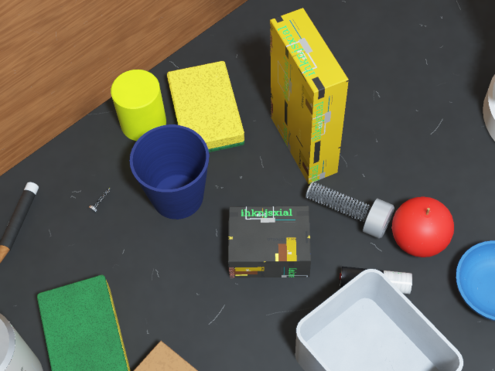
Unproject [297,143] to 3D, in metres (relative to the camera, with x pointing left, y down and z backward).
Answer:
(-0.053, -0.045, -0.893)

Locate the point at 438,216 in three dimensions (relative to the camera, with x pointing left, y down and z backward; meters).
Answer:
(-0.188, 0.031, -0.829)

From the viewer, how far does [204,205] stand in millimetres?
908

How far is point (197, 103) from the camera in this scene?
3.098 ft

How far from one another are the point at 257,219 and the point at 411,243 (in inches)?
6.08

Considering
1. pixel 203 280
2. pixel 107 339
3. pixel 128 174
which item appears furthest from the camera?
pixel 128 174

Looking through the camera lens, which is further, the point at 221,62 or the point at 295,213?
the point at 221,62

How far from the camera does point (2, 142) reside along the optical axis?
1.295 meters

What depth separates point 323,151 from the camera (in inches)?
34.19

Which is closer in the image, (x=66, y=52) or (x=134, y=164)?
(x=134, y=164)

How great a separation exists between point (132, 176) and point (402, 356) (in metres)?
0.348

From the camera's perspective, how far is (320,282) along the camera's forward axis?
85.9 centimetres

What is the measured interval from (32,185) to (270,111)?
0.279 meters

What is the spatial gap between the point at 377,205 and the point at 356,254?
57mm

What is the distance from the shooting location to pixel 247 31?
102.6cm

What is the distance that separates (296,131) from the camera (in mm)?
877

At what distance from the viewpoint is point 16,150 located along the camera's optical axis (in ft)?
4.370

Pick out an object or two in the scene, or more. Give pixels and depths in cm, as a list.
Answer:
- box (306,94): 79.3 cm
- cup (172,169): 91.5 cm
